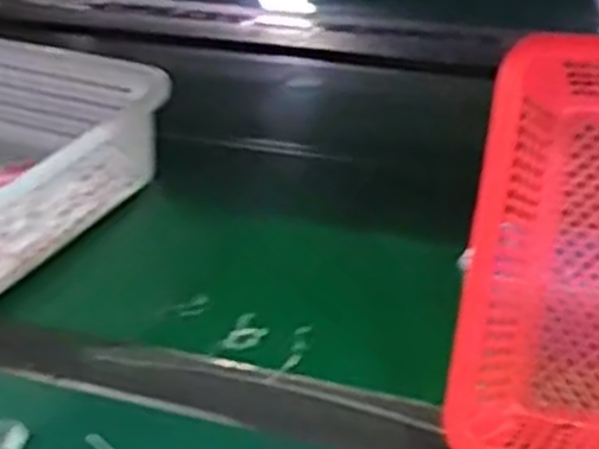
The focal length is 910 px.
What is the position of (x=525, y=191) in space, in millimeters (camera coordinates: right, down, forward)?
(125, -18, 487)

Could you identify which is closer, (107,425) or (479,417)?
(479,417)

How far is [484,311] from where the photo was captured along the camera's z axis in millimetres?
449

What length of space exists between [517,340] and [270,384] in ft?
0.48

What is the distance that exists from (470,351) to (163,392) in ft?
0.64

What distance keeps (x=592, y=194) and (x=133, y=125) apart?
331 millimetres

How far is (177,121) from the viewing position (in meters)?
0.90

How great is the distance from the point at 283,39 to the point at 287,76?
3.9 centimetres

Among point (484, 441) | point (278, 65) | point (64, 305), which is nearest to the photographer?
point (484, 441)

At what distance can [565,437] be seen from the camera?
1.488 feet

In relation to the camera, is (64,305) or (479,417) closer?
(479,417)

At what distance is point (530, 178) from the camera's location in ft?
1.60

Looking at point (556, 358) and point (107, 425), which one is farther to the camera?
point (107, 425)

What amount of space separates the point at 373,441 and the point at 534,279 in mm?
126

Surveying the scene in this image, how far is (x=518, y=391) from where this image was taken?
1.587 ft

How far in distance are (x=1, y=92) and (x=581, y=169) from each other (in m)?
0.46

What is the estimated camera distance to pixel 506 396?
0.48 m

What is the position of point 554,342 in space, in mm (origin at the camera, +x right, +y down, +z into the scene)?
(140, 65, 482)

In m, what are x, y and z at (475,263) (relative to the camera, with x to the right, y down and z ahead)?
(0.088, 0.019, 0.443)

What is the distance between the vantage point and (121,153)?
0.67m

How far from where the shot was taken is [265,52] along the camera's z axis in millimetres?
891

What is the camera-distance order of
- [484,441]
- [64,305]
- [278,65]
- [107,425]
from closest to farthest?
[484,441] → [107,425] → [64,305] → [278,65]

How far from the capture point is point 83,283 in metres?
0.66
